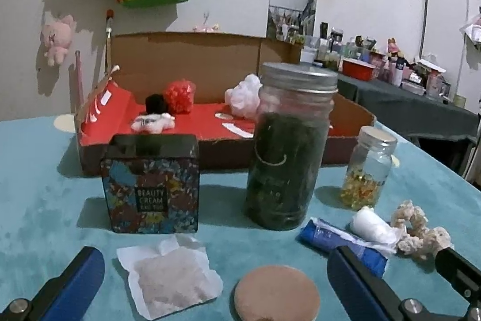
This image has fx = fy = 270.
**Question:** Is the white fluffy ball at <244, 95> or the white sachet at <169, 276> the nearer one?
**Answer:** The white sachet.

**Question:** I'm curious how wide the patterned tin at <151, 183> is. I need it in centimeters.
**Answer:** About 6.7 cm.

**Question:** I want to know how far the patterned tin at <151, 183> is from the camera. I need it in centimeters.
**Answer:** About 18.0 cm.

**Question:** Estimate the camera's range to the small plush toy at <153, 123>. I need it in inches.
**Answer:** About 14.5 in.

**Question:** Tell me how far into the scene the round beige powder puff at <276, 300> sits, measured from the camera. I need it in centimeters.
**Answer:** About 14.7 cm.

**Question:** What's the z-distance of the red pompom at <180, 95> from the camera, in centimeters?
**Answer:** About 42.6 cm.

